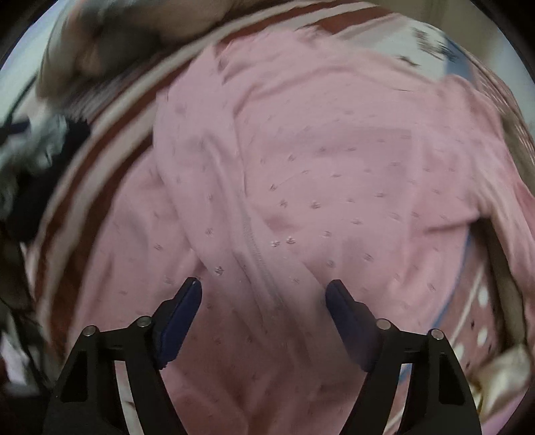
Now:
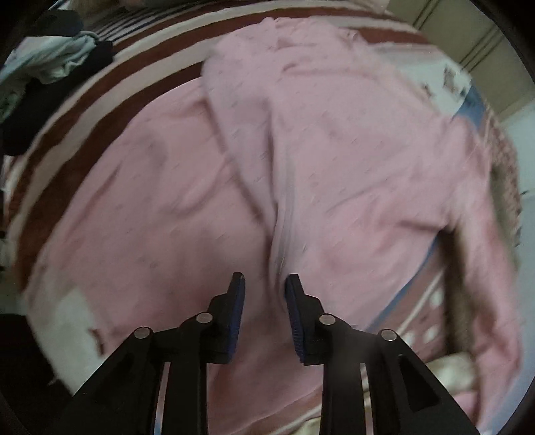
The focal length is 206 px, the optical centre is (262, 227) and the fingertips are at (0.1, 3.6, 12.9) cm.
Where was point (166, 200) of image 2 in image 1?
[157, 279]
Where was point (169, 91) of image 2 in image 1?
[139, 159]
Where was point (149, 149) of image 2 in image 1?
[133, 227]
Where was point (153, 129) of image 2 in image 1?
[133, 205]
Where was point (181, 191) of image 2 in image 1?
[170, 268]
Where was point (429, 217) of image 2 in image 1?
[457, 210]
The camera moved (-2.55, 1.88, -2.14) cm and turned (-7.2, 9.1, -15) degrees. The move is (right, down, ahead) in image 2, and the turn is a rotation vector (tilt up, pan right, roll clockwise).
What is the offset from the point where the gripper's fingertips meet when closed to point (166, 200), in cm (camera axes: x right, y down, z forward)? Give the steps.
In image 1: (157, 279)
Lens distortion: too large to triangulate
Depth by eye: about 13.6 cm
Right of the camera: about -7.0 cm
Down from the camera: about -2.0 cm
Offset = (right, down, depth) - fingertips = (-7.0, -2.0, 13.6) - (0.1, 3.6, 12.9) = (-7.1, -5.6, 0.7) cm
Between the fingers? no
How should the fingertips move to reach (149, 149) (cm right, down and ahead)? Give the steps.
In image 1: (133, 227)
Lens distortion: large, but it mostly cancels out here
Corrected for the turn = (133, 227) rotated by (7.2, -9.1, 15) degrees = (88, 156)
Disparity in x = 88 - 149 = -61 px
Pixels from centre = 88 - 262 = -174 px
Depth = (focal length * move right - pixels from centre * move ahead) / disparity = (206 * (-2.55) - (-174) * (-2.14)) / (-61) = (-525.3 - 372.36) / (-61) = -897.66 / (-61) = 14.7 cm
Right of the camera: about -9.6 cm
Down from the camera: about -6.7 cm
Offset = (right, down, depth) - fingertips = (-9.6, -6.7, 14.7) - (0.1, 3.6, 12.9) = (-9.7, -10.3, 1.8) cm
Between the fingers? no
